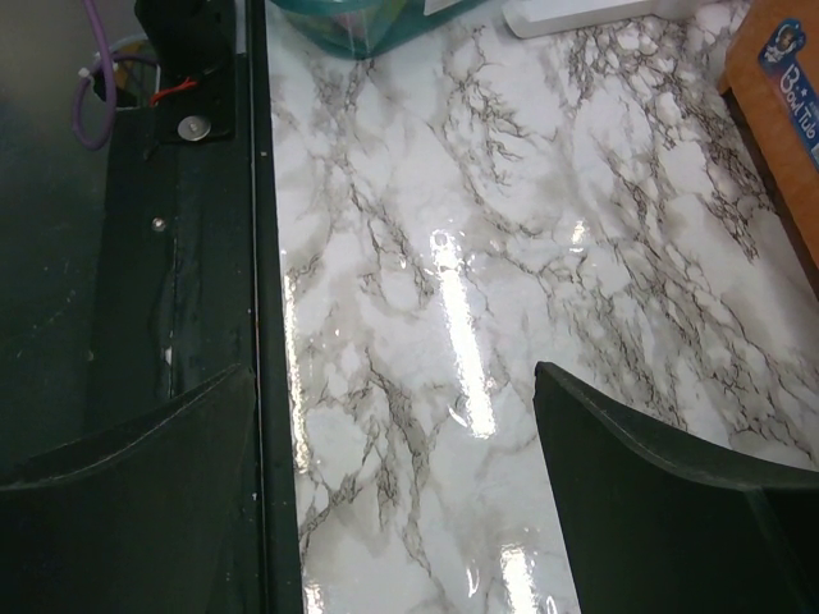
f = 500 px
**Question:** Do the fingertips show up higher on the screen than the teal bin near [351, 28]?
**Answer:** no

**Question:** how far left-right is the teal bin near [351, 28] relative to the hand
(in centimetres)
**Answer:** 4.8 cm left

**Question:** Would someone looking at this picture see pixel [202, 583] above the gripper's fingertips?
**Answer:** no

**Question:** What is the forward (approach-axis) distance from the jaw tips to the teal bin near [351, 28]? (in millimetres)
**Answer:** 417 mm

